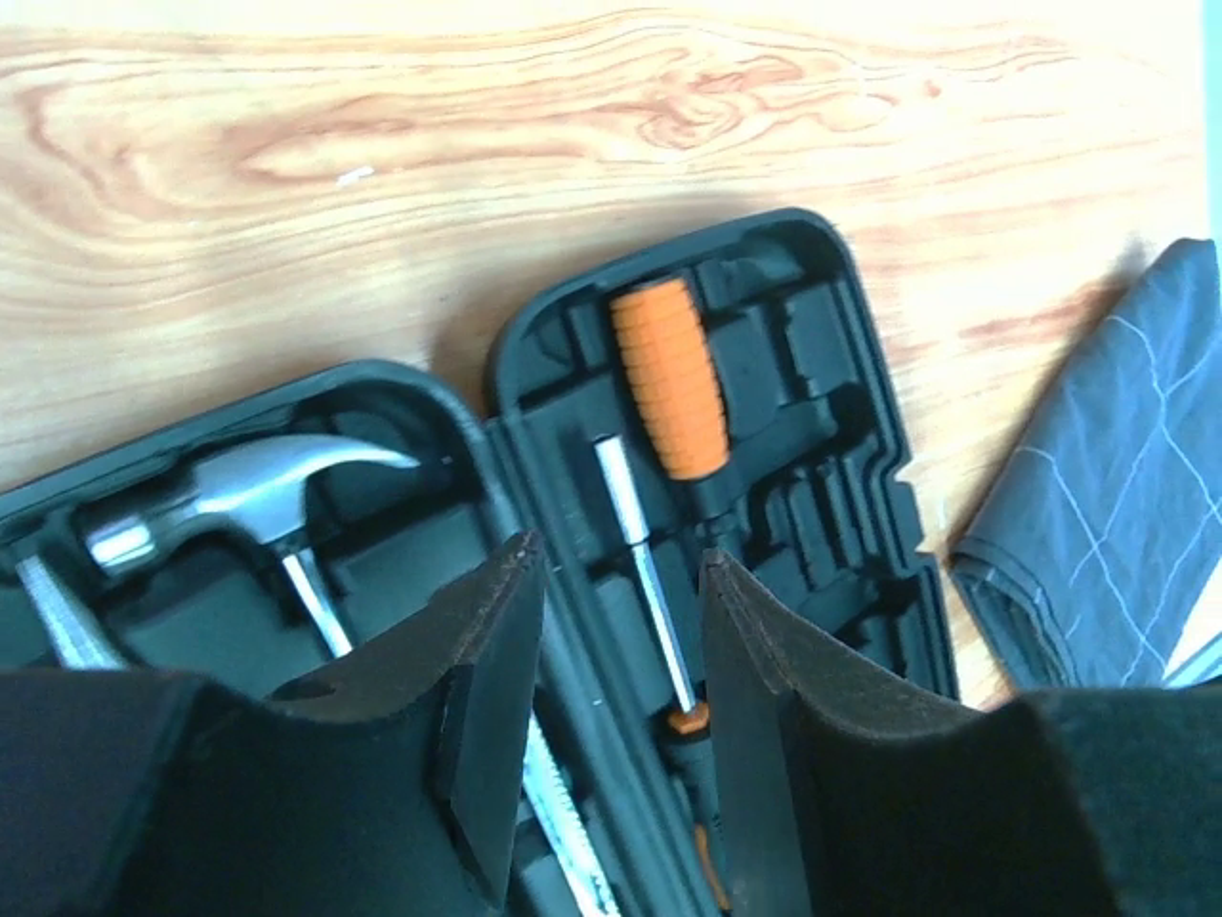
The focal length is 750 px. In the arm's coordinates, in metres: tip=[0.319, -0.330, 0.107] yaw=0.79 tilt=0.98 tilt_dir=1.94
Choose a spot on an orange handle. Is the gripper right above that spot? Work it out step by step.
Orange handle: at (663, 348)
Where the gripper would land: (500, 528)
Error right in the picture ≈ 0.050 m
Error up in the picture ≈ 0.054 m
Picture right, in the arm's axes = (cos(yaw), sin(yaw)) = (cos(0.79), sin(0.79)) = (0.704, 0.710)
Picture up, in the arm's axes = (-sin(yaw), cos(yaw)) = (-0.710, 0.704)
Move = error right × picture right + error up × picture up = 0.050 × (0.704, 0.710) + 0.054 × (-0.710, 0.704) = (-0.003, 0.074) m
Target = tip + move = (0.319, -0.330) + (-0.003, 0.074) = (0.316, -0.256) m
Distance to move = √((-0.003)² + 0.074²) = 0.074 m
Lined up (within 0.02 m)? 0.074 ≥ 0.02, so no
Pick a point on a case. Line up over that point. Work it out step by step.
Case: at (808, 505)
Where the gripper would land: (500, 528)
Error right in the picture ≈ 0.120 m
Error up in the picture ≈ 0.004 m
Picture right, in the arm's axes = (cos(yaw), sin(yaw)) = (cos(0.79), sin(0.79)) = (0.704, 0.710)
Picture up, in the arm's axes = (-sin(yaw), cos(yaw)) = (-0.710, 0.704)
Move = error right × picture right + error up × picture up = 0.120 × (0.704, 0.710) + 0.004 × (-0.710, 0.704) = (0.082, 0.088) m
Target = tip + move = (0.319, -0.330) + (0.082, 0.088) = (0.401, -0.242) m
Distance to move = √(0.082² + 0.088²) = 0.120 m
Lined up already (within 0.02 m)? 0.120 ≥ 0.02, so no
